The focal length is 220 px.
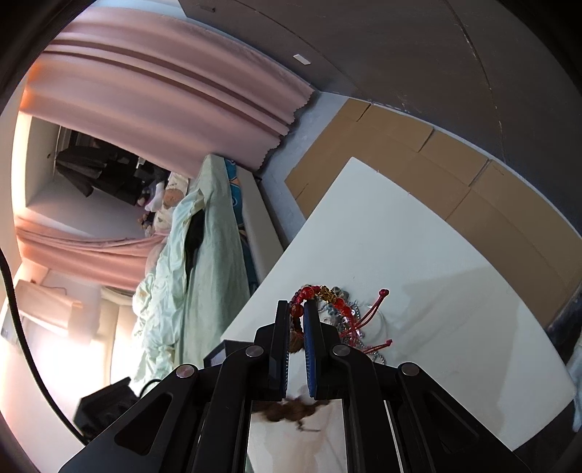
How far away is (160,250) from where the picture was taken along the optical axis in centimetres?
157.4

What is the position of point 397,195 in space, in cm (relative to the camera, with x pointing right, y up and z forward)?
(10.5, 5.6, 20.7)

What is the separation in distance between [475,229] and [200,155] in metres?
1.645

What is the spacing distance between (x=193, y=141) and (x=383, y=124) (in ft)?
4.025

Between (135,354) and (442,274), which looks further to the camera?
(135,354)

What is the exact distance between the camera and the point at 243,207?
3.485 ft

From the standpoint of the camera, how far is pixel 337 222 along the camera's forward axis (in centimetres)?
27.2

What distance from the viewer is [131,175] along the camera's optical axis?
1818 millimetres

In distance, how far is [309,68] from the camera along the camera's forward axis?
960 millimetres

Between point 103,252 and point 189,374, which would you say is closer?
point 189,374

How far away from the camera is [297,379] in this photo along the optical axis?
9.83 inches

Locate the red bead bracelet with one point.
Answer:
(329,297)

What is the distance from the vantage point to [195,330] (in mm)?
609

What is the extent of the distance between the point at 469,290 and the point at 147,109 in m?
1.731

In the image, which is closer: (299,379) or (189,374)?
(189,374)

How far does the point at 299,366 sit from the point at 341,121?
1.202 meters

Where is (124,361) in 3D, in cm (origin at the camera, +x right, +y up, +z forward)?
(-166.1, -108.4, 152.3)

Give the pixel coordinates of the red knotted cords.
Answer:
[367, 320]

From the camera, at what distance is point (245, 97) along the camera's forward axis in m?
1.193
